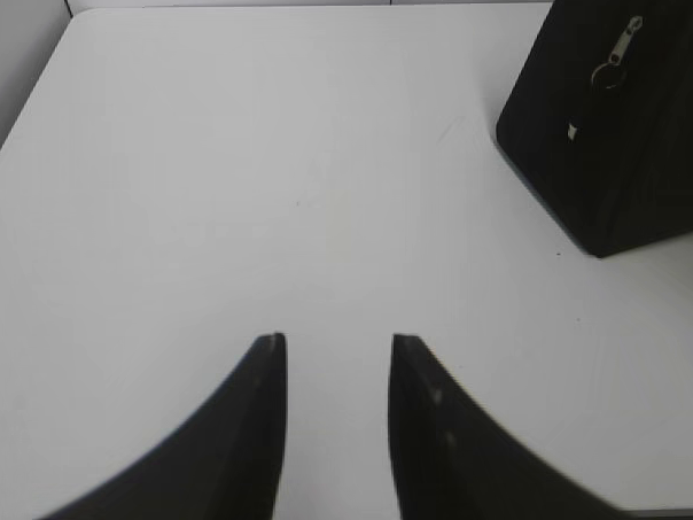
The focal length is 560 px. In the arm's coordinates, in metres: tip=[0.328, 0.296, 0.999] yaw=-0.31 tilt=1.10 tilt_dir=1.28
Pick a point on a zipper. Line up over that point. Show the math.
Zipper: pixel (622, 48)
Where the gripper would land: below the image
Offset right in the image ~ 0.185 m
Offset up in the image ~ 0.281 m
Image right, in the arm's axes = (cos(yaw), sin(yaw)) = (cos(-0.31), sin(-0.31)) = (0.952, -0.305)
Image up, in the arm's axes = (-sin(yaw), cos(yaw)) = (0.305, 0.952)
Move = offset right * image right + offset up * image up = 0.185 * (0.952, -0.305) + 0.281 * (0.305, 0.952) = (0.262, 0.211) m
Target = tip + move = (0.328, 0.296) + (0.262, 0.211) = (0.590, 0.507) m
Distance to move = sqrt(0.262**2 + 0.211**2) = 0.336 m
Lined up before moving (within 0.02 m)? 0.336 >= 0.02, so no
